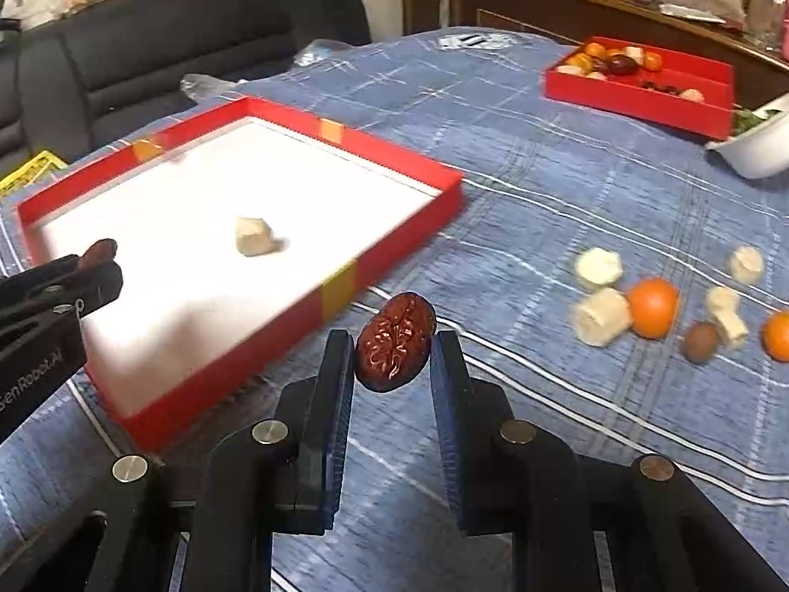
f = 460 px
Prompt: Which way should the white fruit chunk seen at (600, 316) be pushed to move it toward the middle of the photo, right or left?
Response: Left

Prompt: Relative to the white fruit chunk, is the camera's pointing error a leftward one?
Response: Yes

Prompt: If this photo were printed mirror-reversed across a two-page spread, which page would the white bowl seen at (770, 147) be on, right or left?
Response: Left

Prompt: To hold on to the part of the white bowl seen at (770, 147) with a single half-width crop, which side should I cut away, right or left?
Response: Left

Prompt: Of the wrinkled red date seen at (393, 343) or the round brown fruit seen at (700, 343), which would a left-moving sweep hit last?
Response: The wrinkled red date

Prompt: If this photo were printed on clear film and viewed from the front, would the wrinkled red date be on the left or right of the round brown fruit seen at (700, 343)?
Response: Left

